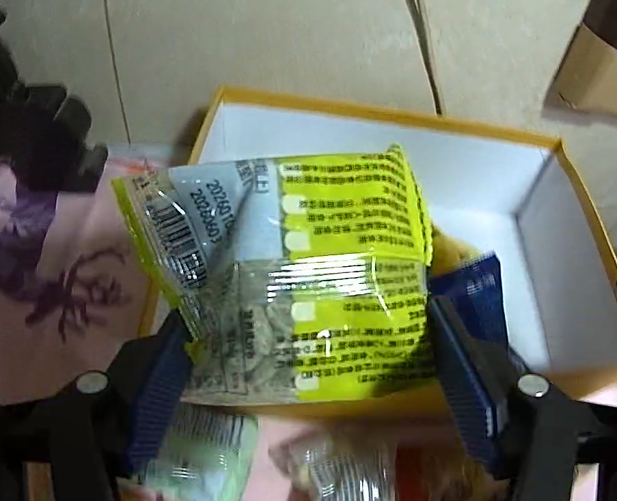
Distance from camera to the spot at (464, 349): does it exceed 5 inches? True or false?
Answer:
False
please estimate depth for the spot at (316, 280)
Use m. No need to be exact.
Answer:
0.11 metres
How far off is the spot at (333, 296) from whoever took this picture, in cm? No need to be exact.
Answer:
11 centimetres
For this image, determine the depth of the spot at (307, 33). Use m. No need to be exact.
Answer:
0.35 metres
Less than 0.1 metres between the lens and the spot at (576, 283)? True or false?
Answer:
False
